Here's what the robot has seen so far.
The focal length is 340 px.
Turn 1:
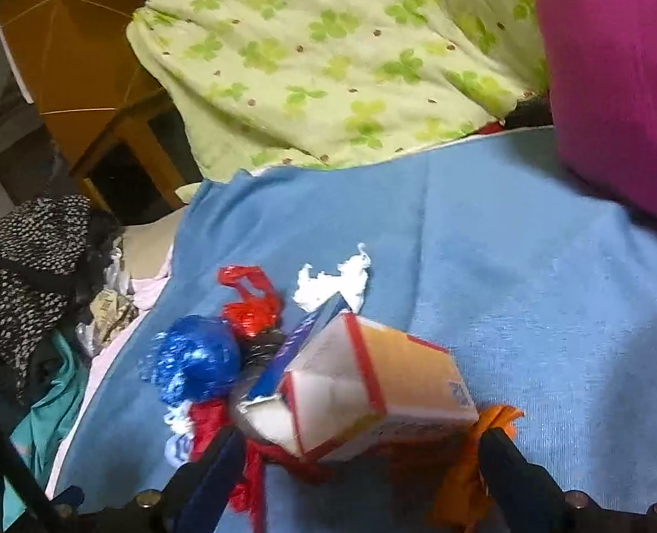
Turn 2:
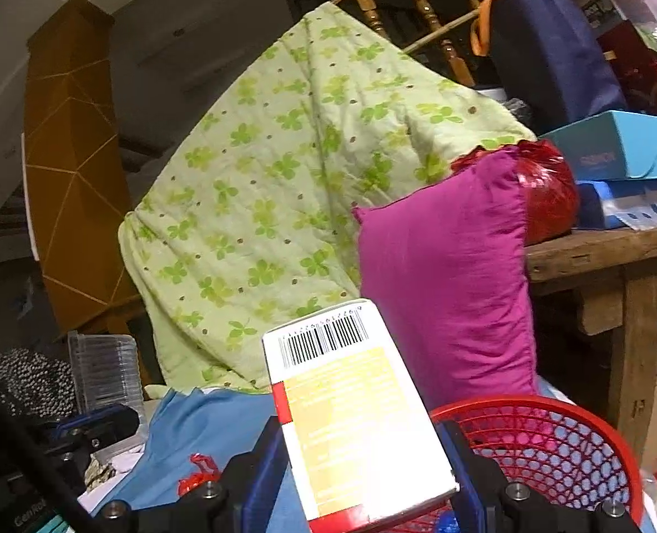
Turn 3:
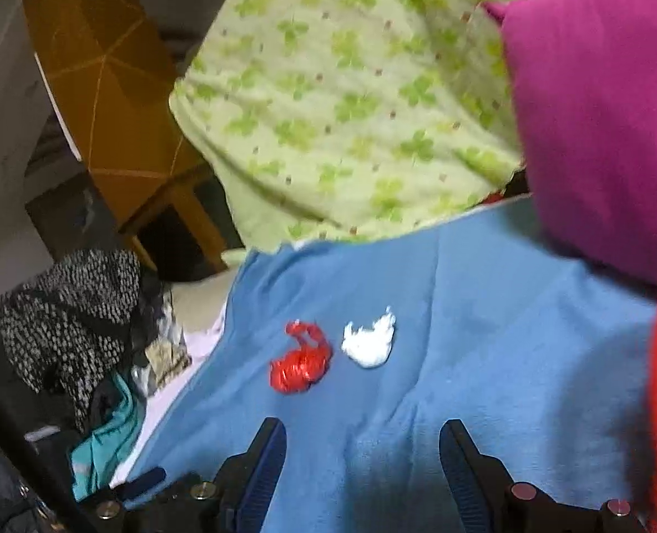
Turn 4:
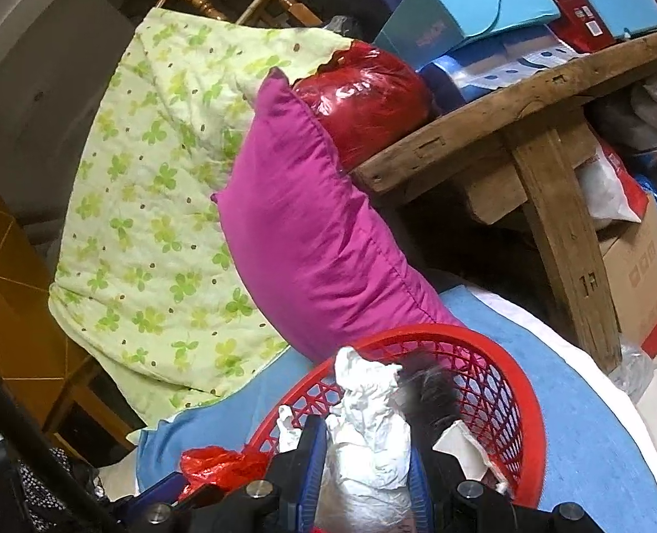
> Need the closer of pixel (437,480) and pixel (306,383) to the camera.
pixel (437,480)
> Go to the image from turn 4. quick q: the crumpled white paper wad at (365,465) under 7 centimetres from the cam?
no
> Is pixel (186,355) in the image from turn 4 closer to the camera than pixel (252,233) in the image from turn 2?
yes
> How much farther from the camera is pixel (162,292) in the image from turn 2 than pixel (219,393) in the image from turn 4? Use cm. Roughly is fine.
20 centimetres
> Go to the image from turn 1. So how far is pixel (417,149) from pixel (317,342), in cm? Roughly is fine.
60 centimetres
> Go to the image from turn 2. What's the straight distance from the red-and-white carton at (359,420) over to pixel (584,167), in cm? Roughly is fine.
59 centimetres
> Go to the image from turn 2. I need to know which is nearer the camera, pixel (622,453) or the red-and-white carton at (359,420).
the red-and-white carton at (359,420)
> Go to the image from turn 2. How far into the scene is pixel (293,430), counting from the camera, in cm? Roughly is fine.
10 centimetres
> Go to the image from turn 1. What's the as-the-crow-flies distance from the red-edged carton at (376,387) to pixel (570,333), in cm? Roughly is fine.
16 centimetres
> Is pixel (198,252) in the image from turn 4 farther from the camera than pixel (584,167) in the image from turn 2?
yes
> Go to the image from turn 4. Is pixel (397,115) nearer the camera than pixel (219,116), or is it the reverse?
pixel (397,115)
